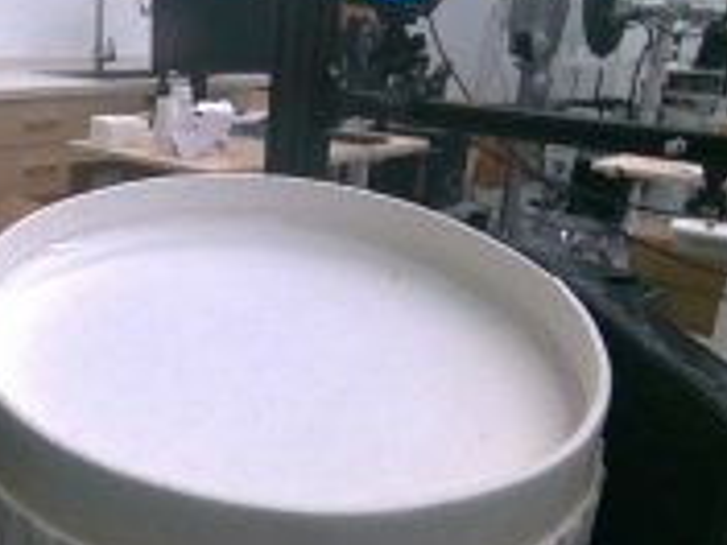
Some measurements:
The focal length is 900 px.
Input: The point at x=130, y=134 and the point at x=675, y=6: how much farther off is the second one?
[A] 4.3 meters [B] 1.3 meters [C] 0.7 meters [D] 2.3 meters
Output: D
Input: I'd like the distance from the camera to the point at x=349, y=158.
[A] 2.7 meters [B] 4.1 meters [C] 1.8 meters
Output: A
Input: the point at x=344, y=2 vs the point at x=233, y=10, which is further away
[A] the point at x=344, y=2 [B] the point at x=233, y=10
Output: B
